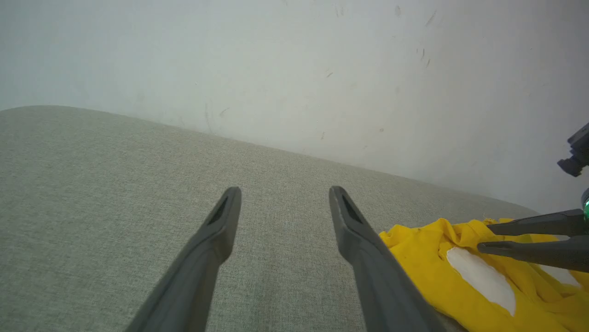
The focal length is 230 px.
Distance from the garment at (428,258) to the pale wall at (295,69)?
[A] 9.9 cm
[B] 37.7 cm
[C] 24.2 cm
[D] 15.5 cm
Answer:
B
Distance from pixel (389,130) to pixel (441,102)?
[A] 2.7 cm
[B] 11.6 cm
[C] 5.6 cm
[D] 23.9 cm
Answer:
B
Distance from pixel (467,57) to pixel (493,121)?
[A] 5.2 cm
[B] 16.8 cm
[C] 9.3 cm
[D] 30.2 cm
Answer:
B
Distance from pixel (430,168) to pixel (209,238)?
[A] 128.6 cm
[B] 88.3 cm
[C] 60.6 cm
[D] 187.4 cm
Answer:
C
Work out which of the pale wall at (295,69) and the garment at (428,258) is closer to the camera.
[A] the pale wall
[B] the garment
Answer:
B
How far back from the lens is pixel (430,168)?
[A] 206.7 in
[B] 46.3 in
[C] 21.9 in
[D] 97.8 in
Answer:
C
